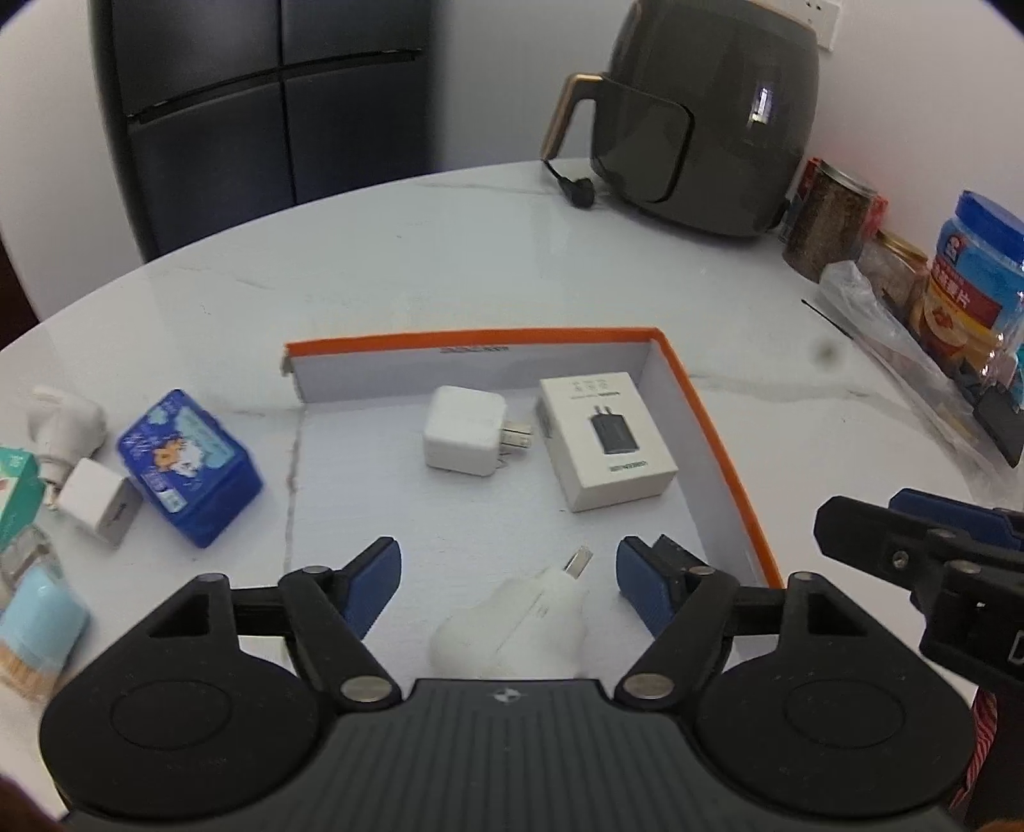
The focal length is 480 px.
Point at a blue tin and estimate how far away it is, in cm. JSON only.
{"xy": [189, 468], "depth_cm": 21.1}
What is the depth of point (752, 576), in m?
0.20
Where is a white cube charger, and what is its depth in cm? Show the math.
Location: (466, 432)
Edges: (426, 423), (529, 442)
Size in pixels = √((529 − 426)² + (442 − 423)²) = 105 px
Real size ≈ 5.8 cm
Depth = focal length × real size / size in pixels = 480 × 5.8 / 105 = 26.5 cm
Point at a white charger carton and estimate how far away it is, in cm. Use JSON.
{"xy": [604, 442], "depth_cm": 25.1}
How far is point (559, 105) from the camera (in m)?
0.46
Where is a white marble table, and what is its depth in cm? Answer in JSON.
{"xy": [448, 256], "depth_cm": 40.6}
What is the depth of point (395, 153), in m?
1.17
